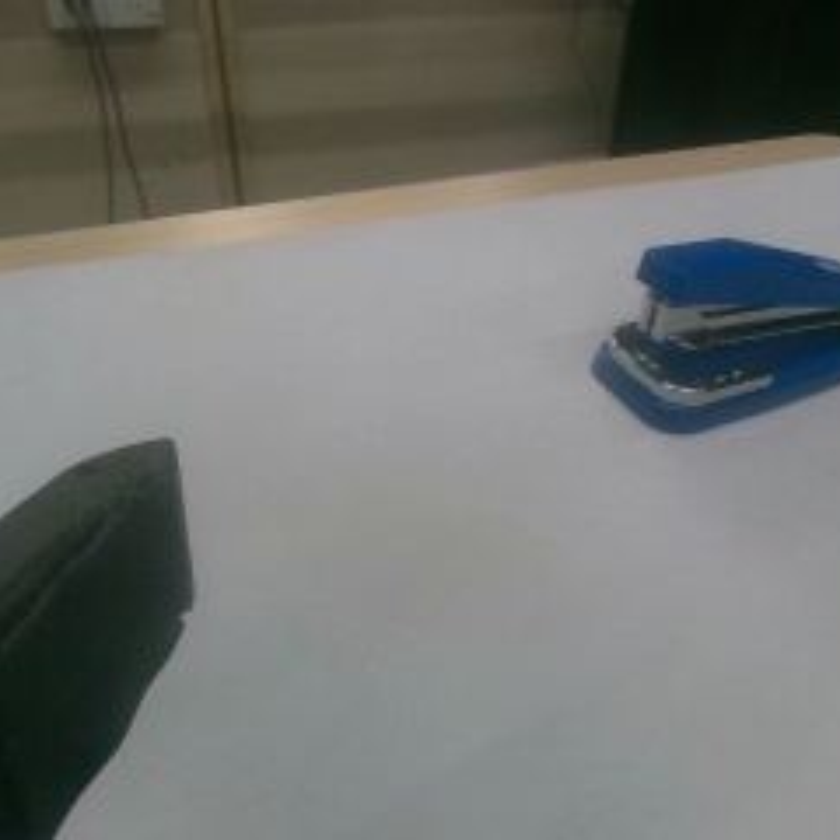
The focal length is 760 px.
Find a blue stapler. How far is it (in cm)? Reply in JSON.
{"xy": [761, 327], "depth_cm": 29.6}
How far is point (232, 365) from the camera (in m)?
0.30
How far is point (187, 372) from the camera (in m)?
0.30
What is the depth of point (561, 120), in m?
1.75
